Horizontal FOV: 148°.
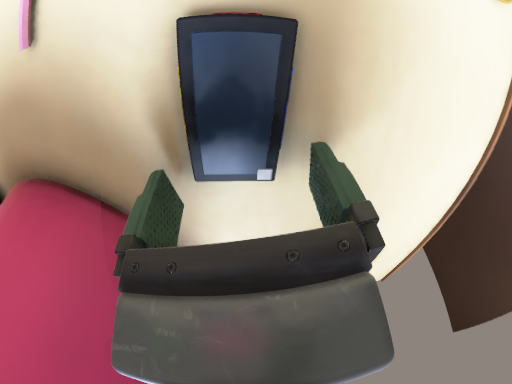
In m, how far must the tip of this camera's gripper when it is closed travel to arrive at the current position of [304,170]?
0.059

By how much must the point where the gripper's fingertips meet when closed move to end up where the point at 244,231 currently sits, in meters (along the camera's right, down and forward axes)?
(-0.002, 0.054, 0.088)

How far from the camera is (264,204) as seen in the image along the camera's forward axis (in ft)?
0.614

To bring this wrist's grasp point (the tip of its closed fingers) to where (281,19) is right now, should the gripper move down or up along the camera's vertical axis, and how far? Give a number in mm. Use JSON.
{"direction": "up", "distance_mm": 72}

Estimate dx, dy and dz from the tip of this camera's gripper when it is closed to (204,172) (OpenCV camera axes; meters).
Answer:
(-0.024, -0.003, 0.002)

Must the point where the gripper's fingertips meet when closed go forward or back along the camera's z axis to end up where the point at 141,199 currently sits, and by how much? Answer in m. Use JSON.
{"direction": "back", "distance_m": 0.030}

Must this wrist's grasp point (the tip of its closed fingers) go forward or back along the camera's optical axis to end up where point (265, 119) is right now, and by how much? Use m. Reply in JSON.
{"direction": "back", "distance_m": 0.023}

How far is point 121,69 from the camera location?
0.085 metres

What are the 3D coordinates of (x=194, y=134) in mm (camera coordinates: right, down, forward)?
(-37, -35, 113)

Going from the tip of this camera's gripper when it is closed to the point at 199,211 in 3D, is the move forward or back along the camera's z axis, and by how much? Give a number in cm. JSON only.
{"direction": "forward", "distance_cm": 5.7}

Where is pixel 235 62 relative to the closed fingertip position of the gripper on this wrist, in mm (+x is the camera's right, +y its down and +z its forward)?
(1, -54, -48)

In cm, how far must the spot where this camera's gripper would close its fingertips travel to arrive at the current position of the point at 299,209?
9.1

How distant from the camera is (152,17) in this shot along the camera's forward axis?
0.221 feet

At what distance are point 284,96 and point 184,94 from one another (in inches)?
2.16

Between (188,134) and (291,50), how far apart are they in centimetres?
7.6

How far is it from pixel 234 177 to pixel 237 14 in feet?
0.343

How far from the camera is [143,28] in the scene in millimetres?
71

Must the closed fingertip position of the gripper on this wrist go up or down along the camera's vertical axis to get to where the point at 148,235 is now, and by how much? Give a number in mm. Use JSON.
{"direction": "down", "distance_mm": 33}

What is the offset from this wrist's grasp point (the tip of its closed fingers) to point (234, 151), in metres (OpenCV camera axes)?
(-0.002, -0.015, -0.008)

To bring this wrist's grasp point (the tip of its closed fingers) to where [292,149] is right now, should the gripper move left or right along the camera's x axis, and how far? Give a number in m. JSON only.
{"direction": "right", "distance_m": 0.038}
